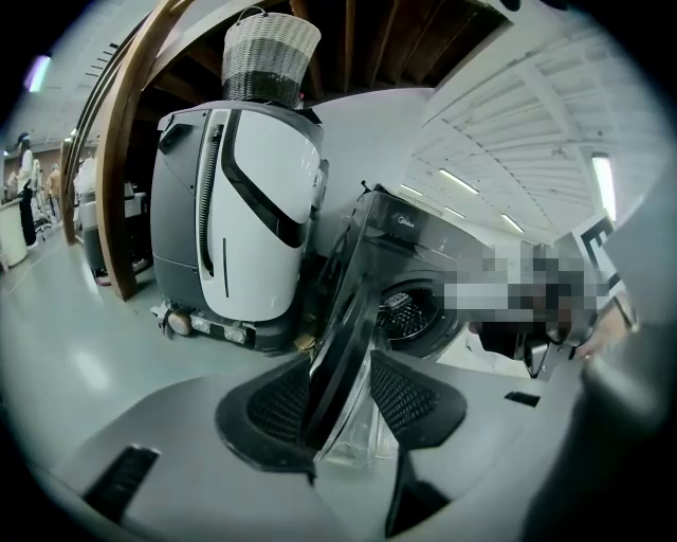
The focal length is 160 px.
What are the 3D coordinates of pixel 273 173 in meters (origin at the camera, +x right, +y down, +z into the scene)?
(-0.208, -0.319, 0.440)

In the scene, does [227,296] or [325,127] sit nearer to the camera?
[227,296]

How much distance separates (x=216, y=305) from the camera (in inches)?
22.19

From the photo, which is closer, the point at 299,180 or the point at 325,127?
the point at 299,180

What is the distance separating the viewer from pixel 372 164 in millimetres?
1545

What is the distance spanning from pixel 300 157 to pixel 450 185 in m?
4.982

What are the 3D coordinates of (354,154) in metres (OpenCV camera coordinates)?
(0.172, -1.270, 1.469)

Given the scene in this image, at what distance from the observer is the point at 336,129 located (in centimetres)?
133.2

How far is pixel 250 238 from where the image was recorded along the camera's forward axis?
1.619 ft

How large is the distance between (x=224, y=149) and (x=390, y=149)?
1.771m

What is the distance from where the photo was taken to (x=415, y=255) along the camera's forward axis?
0.444 metres

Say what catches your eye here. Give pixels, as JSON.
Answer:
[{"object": "door", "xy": [358, 323]}]

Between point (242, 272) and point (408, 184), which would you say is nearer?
point (242, 272)

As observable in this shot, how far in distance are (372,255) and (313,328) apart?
2.488 feet

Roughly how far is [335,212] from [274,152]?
136.2cm

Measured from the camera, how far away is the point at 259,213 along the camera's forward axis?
47.0 centimetres

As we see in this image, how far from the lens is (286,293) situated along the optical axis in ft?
2.318

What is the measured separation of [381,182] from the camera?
5.420 ft
